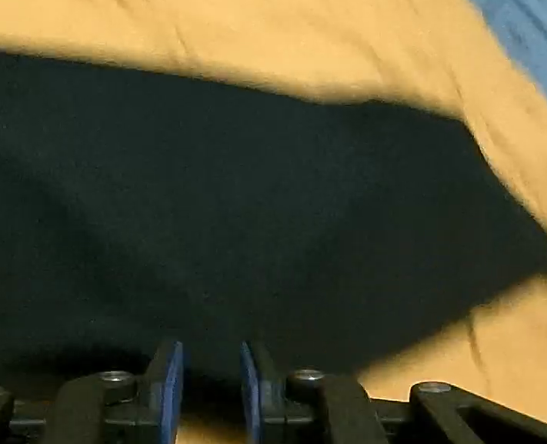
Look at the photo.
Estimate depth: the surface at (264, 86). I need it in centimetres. 41.9 centimetres
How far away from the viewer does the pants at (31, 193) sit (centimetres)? 25.2 centimetres
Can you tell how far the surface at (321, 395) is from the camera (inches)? 4.0 inches
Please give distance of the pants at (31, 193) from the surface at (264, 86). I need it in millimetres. 216 millimetres
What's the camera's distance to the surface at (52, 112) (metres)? 0.302 metres
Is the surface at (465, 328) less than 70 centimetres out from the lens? yes
